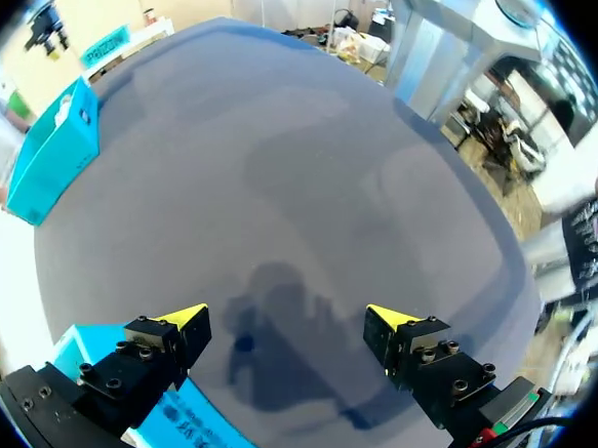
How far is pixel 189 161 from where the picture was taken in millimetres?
317

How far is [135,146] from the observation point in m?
0.327

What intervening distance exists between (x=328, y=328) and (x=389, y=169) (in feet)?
0.861

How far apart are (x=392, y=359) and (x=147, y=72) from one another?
84.4cm

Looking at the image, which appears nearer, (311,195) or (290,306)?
(290,306)

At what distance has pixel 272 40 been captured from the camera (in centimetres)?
49.1

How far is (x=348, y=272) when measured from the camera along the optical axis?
27.2 cm

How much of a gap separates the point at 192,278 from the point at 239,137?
0.776ft

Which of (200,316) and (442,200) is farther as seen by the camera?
(442,200)

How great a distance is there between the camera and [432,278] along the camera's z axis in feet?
0.899

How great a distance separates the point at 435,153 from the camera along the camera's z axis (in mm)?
360

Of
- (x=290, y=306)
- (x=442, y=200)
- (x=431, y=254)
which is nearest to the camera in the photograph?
(x=290, y=306)

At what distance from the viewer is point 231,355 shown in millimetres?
226

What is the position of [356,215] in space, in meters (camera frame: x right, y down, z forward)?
(0.081, -0.012, 0.300)

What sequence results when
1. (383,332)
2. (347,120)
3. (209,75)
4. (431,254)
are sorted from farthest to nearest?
(209,75)
(347,120)
(431,254)
(383,332)

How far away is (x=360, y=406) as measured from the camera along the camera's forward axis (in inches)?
8.14

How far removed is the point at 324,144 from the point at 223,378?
380mm

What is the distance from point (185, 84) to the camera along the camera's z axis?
1.305 ft

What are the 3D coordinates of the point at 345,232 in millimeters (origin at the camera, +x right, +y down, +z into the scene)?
(63, 11, 290)

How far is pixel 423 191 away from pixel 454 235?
95 mm

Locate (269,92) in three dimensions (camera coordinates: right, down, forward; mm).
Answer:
(-58, -270, 385)

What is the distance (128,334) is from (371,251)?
28.1 centimetres

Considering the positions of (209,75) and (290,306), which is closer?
(290,306)
